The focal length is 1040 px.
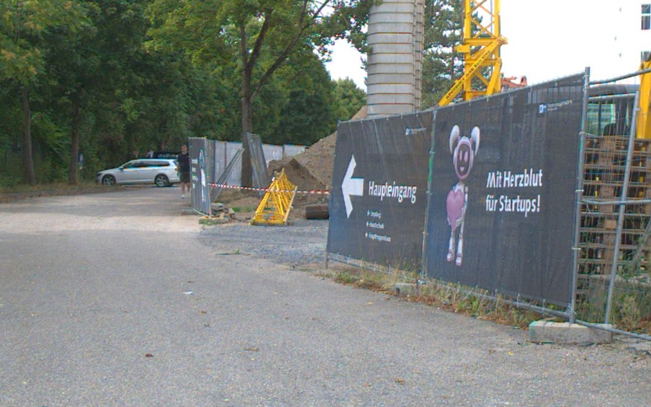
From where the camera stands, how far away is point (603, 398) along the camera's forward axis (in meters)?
6.25

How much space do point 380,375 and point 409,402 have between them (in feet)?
3.04

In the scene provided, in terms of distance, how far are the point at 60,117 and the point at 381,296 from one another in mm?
44221

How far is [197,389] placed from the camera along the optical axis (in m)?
6.78

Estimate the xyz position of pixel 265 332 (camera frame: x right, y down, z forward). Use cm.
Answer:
(-51, 106, 902)

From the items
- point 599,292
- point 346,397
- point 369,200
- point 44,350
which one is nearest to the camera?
point 346,397

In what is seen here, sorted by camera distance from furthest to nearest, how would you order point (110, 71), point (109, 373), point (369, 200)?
point (110, 71) > point (369, 200) > point (109, 373)

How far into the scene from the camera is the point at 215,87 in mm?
68923

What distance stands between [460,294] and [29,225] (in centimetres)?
1589

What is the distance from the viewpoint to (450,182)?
35.3 ft

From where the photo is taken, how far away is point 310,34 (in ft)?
99.5

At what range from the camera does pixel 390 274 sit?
1223cm

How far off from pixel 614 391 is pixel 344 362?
78.6 inches

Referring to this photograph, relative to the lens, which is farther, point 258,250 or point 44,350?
point 258,250

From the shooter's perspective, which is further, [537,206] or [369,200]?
[369,200]

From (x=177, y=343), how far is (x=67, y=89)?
37.4m

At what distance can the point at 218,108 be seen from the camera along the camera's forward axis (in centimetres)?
7874

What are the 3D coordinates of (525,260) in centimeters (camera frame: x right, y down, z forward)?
(174, 47, 894)

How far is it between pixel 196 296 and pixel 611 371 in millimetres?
5777

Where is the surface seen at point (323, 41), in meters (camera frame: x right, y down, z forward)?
(-0.05, -4.49, 30.14)

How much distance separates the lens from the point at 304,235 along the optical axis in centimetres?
2171

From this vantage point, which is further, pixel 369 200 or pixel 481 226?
pixel 369 200

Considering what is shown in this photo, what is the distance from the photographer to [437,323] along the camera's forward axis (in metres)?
9.39
